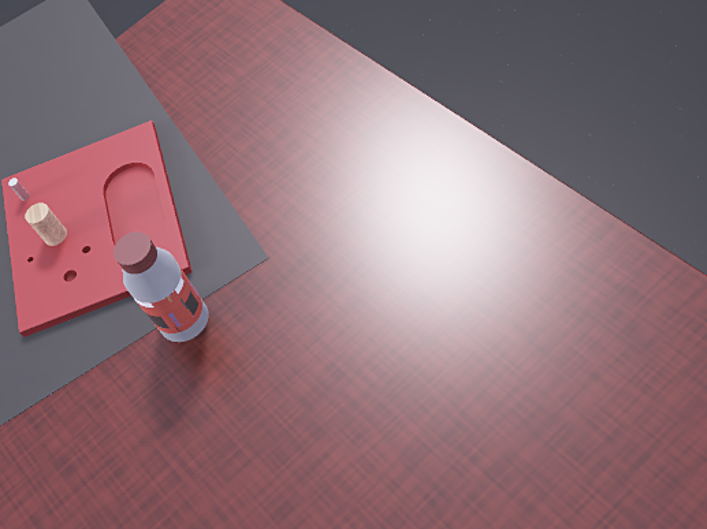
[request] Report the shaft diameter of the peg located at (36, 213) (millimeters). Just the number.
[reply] 22
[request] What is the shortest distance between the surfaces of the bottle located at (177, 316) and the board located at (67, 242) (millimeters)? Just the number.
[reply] 22
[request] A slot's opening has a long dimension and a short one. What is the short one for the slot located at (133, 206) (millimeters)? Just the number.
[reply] 52
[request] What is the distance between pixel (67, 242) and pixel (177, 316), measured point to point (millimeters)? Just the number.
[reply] 172
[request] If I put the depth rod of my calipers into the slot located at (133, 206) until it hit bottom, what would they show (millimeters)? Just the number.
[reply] 6
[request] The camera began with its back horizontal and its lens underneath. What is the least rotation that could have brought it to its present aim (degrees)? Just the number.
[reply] 36
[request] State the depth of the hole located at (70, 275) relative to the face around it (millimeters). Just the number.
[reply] 6
